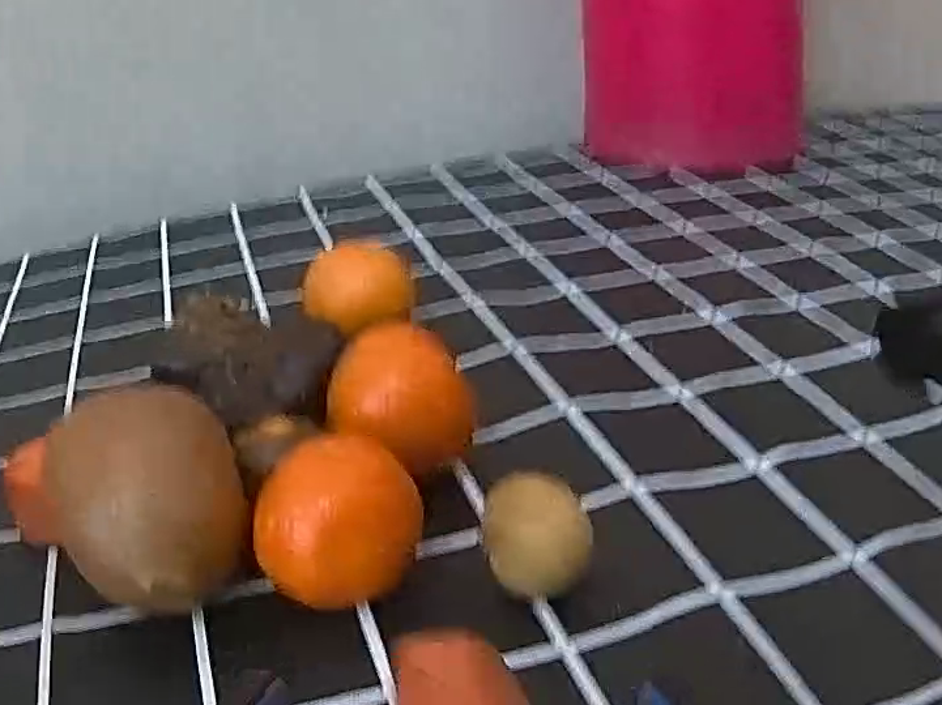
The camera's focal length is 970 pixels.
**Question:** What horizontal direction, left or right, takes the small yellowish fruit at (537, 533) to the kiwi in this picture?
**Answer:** left

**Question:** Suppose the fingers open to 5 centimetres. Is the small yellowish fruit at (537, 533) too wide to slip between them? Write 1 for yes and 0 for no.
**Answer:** 0

